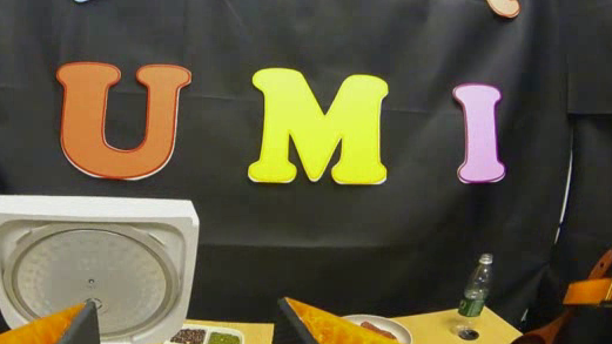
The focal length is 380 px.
Of the surface at 229,140 and the surface at 98,264, the one nearer the lens is the surface at 98,264.
The depth of the surface at 83,281 is 329 mm.
Seen from the camera, the surface at 79,0 lies at a depth of 660 mm.
The range from the camera to the surface at 369,27 is 843 mm.
The distance from the camera to the surface at 408,67 comes out to 879 mm.
